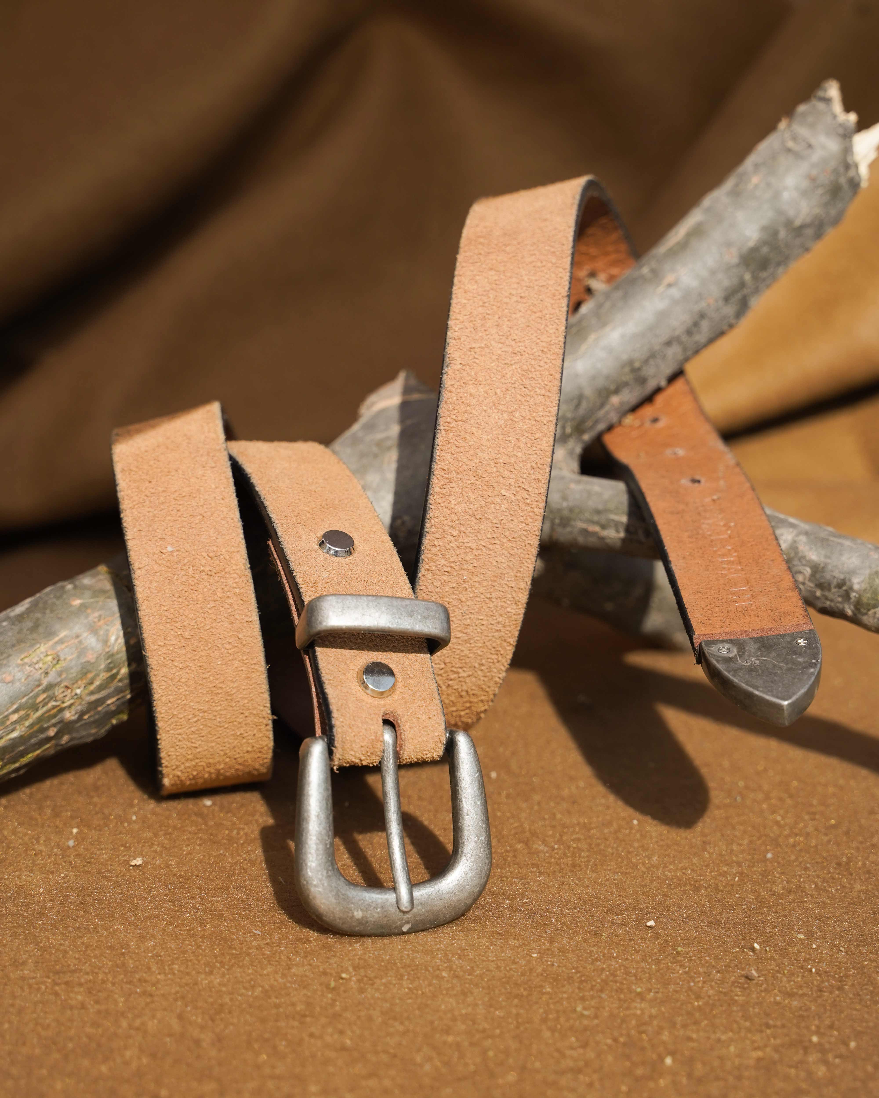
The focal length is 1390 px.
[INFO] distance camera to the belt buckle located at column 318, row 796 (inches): 14.9
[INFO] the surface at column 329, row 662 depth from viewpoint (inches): 15.7
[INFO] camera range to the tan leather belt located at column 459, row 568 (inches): 17.5
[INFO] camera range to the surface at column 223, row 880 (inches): 16.0
